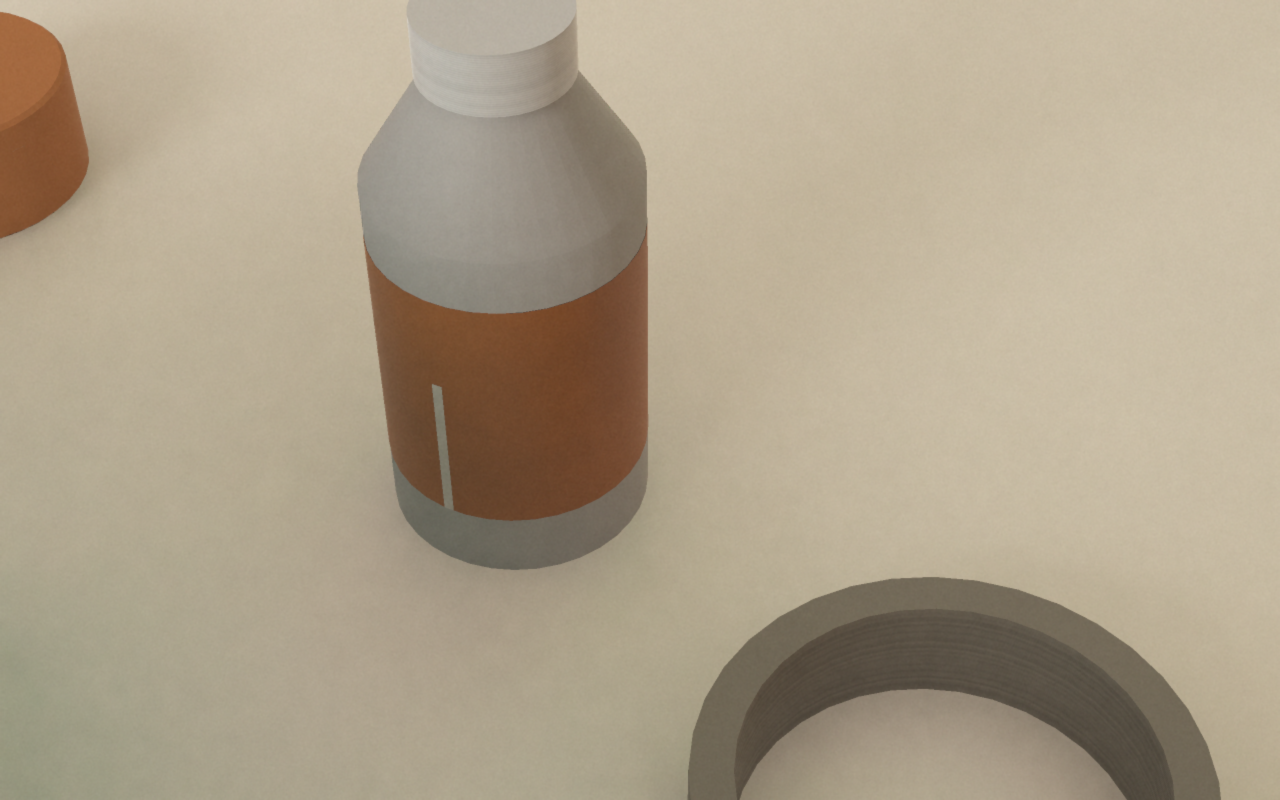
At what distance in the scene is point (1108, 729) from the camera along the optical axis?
1.232 feet

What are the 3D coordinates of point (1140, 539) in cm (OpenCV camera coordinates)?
(10.5, 2.9, 42.5)

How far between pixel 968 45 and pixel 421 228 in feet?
0.793

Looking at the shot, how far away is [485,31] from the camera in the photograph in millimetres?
352

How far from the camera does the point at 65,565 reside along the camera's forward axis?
16.58 inches

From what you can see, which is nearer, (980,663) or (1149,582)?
(980,663)

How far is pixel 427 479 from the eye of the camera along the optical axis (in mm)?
410

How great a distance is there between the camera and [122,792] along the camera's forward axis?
0.380 m

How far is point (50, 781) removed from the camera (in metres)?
0.382

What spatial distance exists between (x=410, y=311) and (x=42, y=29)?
186 mm

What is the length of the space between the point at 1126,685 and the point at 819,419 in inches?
4.26

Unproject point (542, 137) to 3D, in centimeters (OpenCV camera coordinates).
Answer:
(-1.7, -4.7, 36.0)

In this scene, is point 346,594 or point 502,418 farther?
point 346,594

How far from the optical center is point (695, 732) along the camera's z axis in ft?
1.179

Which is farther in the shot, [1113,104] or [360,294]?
[1113,104]

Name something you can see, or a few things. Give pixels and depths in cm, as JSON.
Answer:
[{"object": "bottle", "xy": [509, 288], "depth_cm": 36.7}]

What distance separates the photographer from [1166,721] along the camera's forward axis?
1.183 ft

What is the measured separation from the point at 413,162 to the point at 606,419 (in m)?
0.068
